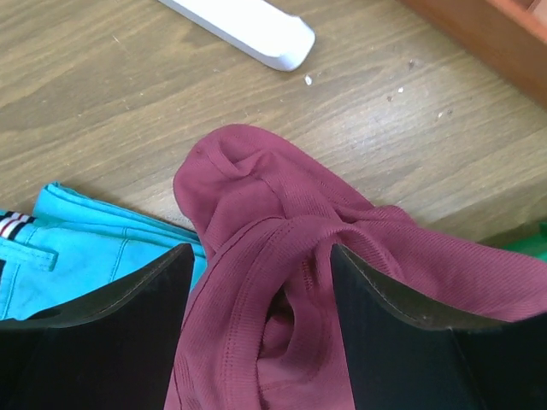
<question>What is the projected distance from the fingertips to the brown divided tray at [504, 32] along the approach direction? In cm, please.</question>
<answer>about 12.4 cm</answer>
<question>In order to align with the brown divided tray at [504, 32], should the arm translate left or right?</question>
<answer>right</answer>
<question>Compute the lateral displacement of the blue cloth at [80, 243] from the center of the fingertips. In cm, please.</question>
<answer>left by 12.1 cm</answer>
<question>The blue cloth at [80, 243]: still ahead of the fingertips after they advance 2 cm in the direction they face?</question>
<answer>yes</answer>
